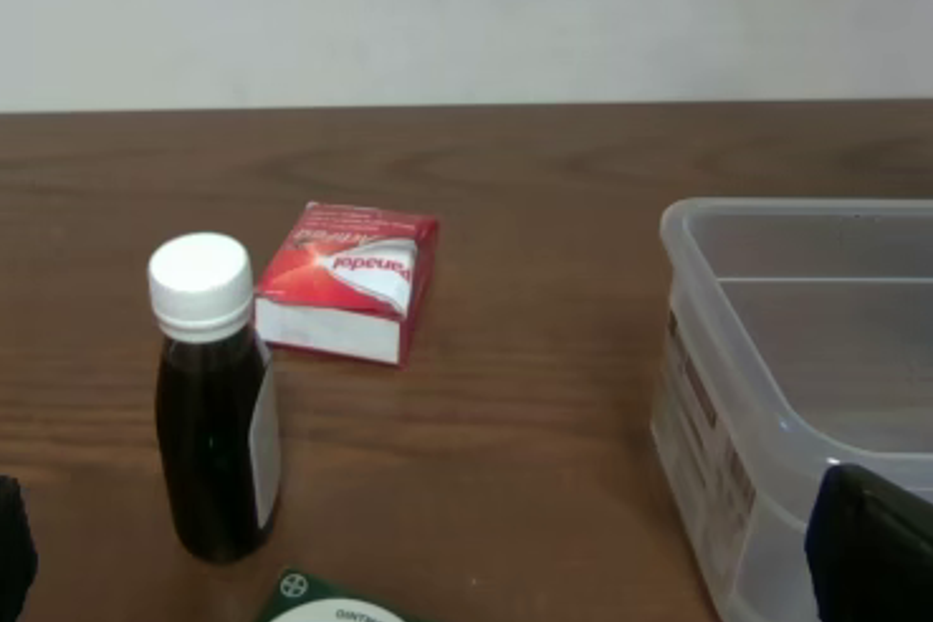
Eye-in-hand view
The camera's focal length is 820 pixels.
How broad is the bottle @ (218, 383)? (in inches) 1.5 inches.
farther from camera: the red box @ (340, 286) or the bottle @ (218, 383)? The red box.
